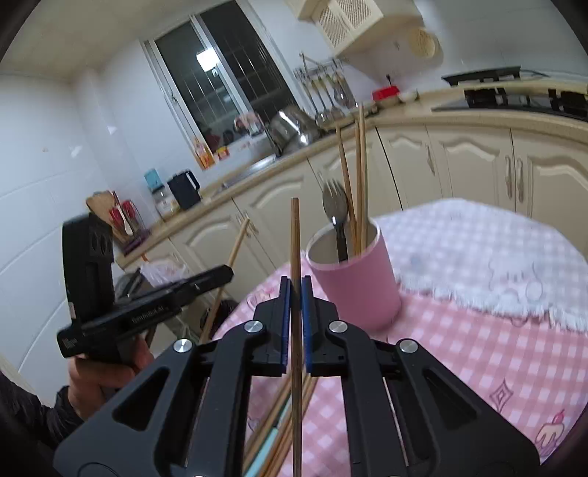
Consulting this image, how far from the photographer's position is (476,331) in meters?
0.156

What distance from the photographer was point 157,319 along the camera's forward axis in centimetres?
12.3

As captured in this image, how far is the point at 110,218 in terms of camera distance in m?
1.045

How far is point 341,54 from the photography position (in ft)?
4.521

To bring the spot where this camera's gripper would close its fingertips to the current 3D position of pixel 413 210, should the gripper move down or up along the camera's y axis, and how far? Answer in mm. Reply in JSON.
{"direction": "up", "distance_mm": 65}

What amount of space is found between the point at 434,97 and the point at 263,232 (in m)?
1.402

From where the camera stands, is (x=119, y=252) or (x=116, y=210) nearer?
(x=116, y=210)

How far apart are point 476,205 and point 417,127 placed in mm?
662

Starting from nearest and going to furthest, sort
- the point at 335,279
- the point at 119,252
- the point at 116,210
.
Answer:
1. the point at 335,279
2. the point at 116,210
3. the point at 119,252

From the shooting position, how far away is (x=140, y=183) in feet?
4.481

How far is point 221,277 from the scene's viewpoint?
20.1 centimetres

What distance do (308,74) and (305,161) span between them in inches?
34.67

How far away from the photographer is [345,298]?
21.2 centimetres

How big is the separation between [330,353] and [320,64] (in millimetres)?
1881

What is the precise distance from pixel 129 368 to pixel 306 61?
1.888m

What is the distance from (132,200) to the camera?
1311mm

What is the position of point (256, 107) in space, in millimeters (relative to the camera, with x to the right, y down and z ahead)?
(-307, -911, 1562)

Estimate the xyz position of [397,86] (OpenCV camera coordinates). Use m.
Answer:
(0.790, -1.095, 1.399)

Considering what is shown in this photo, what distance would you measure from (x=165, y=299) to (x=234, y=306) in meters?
1.131

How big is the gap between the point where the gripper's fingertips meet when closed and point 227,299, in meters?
1.294

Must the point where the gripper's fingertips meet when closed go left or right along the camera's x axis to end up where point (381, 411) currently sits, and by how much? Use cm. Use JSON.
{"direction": "right", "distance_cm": 2.0}

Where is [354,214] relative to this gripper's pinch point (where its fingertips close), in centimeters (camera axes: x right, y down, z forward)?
(6.2, -4.9, 11.1)

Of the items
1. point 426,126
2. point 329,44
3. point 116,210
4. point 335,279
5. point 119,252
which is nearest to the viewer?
point 335,279

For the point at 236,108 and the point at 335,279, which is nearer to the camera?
the point at 335,279

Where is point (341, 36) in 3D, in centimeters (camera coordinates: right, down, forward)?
(31.8, -132.2, 114.5)

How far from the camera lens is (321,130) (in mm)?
1219

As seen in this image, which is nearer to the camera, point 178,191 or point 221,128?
point 178,191
